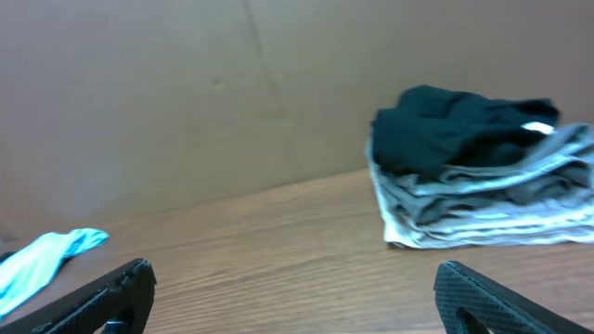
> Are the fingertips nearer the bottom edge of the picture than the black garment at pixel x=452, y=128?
Yes.
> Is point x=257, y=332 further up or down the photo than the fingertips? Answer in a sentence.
Point x=257, y=332 is further down in the photo.
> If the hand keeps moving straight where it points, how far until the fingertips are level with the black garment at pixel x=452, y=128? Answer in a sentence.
The along-axis distance from the fingertips to the black garment at pixel x=452, y=128 works out to 270 mm.
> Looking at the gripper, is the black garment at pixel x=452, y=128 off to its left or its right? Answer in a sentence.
With respect to the fingers, the black garment at pixel x=452, y=128 is located on the right.
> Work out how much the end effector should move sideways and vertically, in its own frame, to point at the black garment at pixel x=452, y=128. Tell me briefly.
Shift 185 mm right and 36 mm down.
